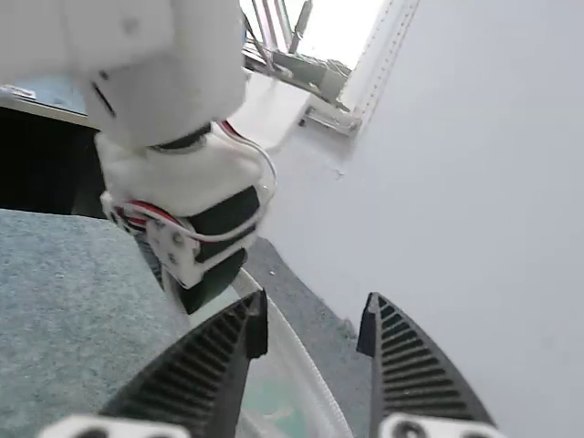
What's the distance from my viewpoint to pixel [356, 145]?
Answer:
57 cm
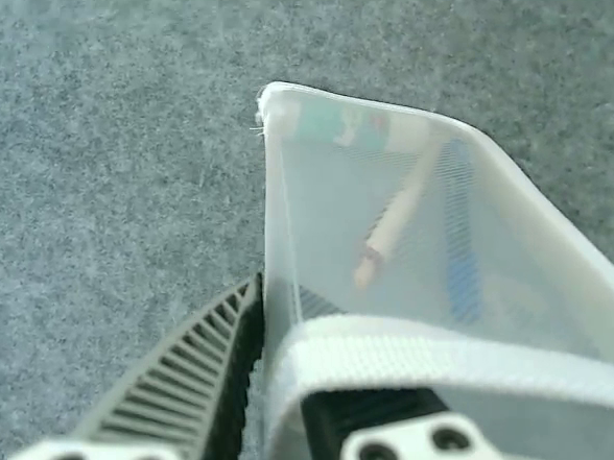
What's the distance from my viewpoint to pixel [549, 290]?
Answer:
21 cm
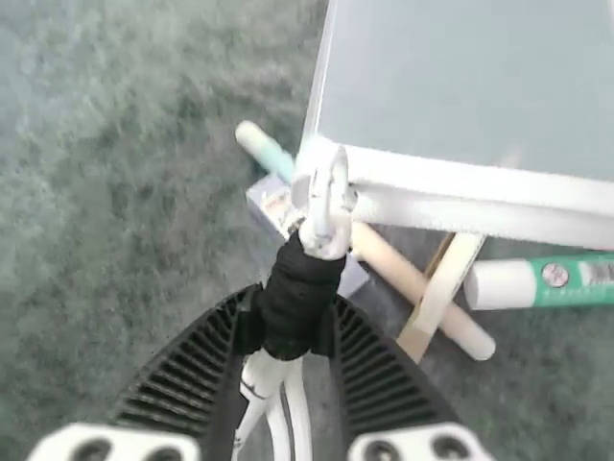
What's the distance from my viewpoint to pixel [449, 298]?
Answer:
17 cm
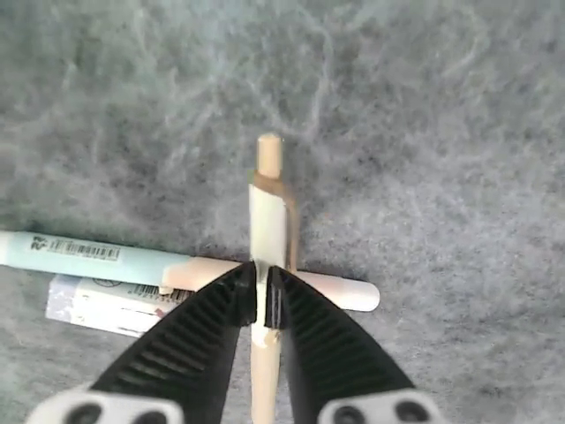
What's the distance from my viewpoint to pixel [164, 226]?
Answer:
13 cm
